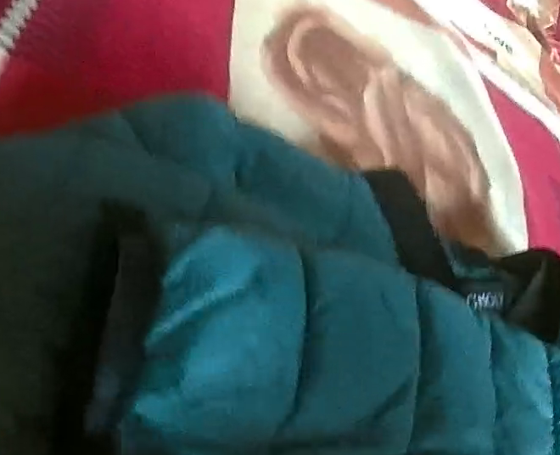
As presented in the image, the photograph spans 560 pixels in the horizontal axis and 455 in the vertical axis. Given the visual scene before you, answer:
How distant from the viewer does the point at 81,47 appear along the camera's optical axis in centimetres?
26.9

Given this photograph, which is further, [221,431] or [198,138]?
[198,138]

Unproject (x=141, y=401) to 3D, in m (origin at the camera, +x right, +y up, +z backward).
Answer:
(-0.033, -0.042, -0.118)

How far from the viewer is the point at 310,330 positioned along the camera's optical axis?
5.90 inches

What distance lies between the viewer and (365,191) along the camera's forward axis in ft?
0.878

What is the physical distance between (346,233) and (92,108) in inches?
5.45

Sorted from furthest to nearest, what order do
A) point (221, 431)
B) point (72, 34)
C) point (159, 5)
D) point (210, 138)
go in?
point (159, 5)
point (72, 34)
point (210, 138)
point (221, 431)

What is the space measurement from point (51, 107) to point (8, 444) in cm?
17.4

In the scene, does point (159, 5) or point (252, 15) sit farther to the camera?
point (252, 15)

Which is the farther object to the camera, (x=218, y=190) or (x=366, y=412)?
(x=218, y=190)

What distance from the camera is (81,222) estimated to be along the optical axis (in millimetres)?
158

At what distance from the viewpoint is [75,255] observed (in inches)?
6.02

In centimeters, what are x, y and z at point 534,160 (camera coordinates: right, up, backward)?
(24.3, 7.5, -45.3)

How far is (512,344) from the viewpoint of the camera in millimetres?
199

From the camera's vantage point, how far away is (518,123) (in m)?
0.472

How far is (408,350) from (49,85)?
21.0 centimetres

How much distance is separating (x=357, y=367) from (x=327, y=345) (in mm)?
12

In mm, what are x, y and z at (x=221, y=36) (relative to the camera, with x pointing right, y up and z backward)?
(-30, 125, -325)

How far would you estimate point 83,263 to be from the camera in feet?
0.500

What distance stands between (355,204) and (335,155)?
0.068 meters

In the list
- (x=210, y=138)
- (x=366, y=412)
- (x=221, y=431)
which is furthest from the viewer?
(x=210, y=138)

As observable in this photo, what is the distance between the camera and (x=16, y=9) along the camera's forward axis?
26.1cm
